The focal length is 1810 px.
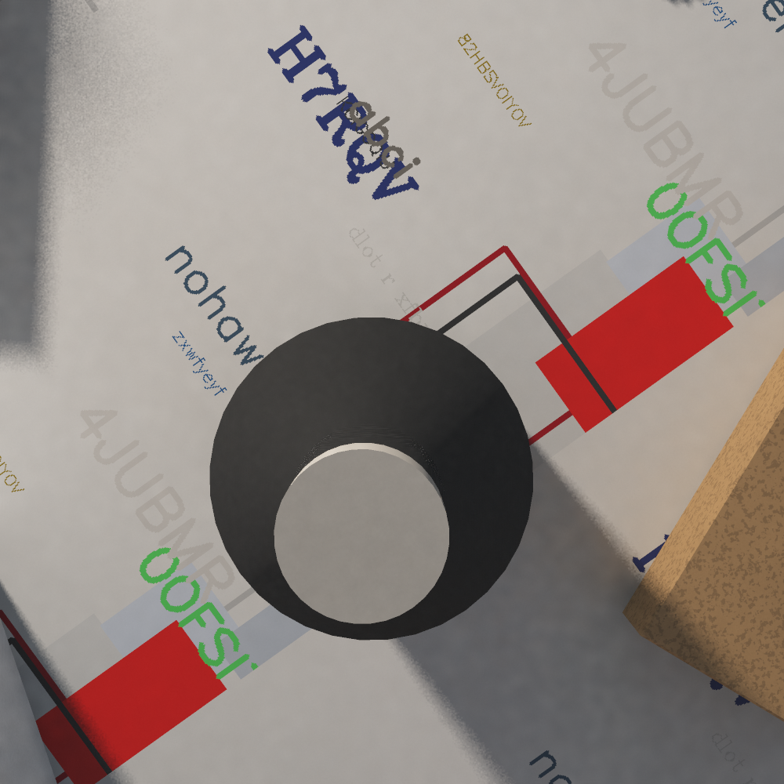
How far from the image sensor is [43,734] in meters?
0.61

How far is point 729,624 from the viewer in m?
0.56

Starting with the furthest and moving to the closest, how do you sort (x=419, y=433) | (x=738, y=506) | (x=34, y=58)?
(x=34, y=58) → (x=738, y=506) → (x=419, y=433)

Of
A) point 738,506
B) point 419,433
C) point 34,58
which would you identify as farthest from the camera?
point 34,58

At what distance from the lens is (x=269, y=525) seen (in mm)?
389

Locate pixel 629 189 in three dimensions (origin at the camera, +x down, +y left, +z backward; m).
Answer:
(-0.068, -0.079, -0.607)

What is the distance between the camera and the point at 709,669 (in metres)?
0.56

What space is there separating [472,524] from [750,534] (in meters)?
0.20

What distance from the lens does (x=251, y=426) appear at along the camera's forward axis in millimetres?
405

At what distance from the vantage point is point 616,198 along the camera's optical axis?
0.61m

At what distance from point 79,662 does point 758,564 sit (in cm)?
22.9

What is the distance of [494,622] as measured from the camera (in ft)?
2.01

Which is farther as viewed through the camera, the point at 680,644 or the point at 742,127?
the point at 742,127

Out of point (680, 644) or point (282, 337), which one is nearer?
point (680, 644)

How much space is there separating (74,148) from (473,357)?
0.773ft

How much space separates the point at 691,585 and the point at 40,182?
25.2 centimetres

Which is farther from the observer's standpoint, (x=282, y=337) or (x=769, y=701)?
(x=282, y=337)

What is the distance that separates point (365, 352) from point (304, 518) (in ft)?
0.33

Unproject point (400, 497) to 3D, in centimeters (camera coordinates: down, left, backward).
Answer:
(1.8, -0.1, -30.9)

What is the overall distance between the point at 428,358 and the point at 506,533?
0.04 metres

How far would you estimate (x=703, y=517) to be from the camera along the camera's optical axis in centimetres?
57.7

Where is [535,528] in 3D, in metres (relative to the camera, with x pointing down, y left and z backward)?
(0.046, -0.048, -0.611)

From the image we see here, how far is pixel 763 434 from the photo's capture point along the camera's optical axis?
56.3 cm
